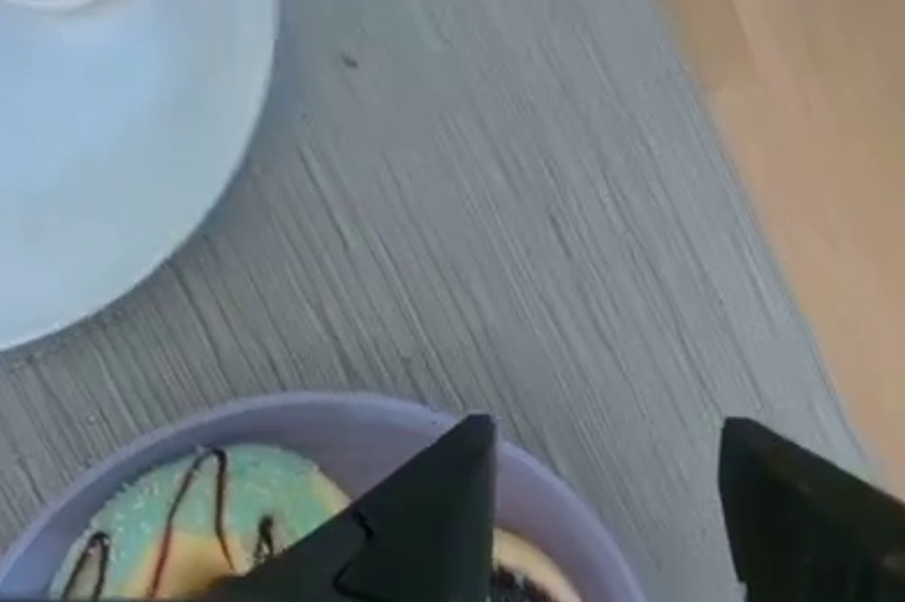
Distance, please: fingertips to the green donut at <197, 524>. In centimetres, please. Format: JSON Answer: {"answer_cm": 12.5}
